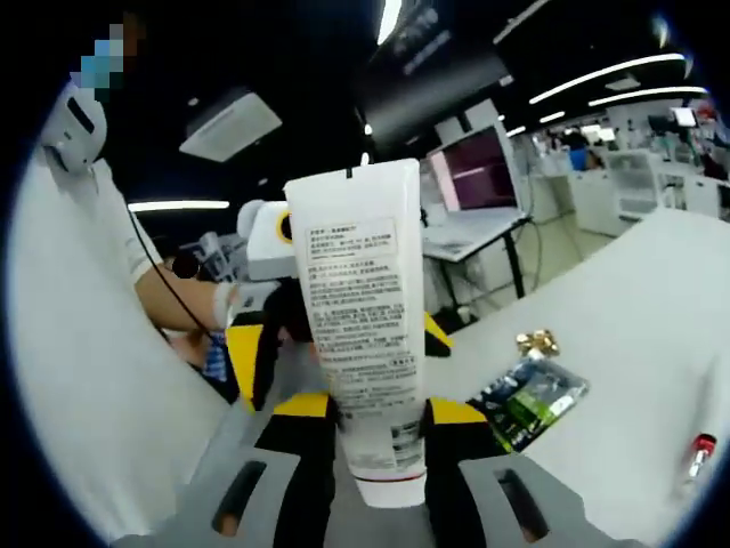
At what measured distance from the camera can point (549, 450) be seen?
16.1cm

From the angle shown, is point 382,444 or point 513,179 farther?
point 513,179

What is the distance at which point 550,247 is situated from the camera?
89.06 inches

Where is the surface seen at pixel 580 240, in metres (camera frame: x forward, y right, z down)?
(2.037, 2.294, -0.518)

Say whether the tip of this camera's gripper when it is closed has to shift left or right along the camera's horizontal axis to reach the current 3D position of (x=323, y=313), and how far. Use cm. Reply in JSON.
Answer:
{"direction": "left", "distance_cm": 3.2}

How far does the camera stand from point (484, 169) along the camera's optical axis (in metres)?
0.553

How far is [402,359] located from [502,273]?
2.158 meters

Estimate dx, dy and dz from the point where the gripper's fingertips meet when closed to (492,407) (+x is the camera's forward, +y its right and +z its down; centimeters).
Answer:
(12.9, 13.2, 10.0)

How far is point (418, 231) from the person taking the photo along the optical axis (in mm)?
90

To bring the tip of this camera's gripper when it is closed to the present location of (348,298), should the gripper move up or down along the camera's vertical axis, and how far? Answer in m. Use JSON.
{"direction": "up", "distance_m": 0.051}

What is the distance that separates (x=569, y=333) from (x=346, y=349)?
375 mm

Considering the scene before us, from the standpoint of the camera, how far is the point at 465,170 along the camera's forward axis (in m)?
0.621

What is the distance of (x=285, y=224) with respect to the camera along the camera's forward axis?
176mm

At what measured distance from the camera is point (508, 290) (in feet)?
6.185

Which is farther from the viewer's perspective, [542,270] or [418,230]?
[542,270]

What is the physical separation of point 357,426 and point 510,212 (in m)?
0.601

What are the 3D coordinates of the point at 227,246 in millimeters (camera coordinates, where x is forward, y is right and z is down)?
(3971, -2951, -764)

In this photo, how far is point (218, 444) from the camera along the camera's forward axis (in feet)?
0.432

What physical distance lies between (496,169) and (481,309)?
1.478 meters

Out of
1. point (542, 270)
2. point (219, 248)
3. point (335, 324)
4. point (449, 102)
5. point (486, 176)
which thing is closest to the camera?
point (335, 324)

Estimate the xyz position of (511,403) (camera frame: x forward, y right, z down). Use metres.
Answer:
(0.244, 0.164, 0.148)

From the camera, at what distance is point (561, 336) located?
29.8 centimetres

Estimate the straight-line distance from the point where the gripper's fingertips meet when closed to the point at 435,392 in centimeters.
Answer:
24.1

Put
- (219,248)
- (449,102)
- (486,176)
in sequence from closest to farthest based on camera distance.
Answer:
(449,102) → (486,176) → (219,248)

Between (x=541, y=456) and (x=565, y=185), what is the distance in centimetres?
381.9

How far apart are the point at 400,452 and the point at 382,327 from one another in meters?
0.069

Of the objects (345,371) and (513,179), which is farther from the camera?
(513,179)
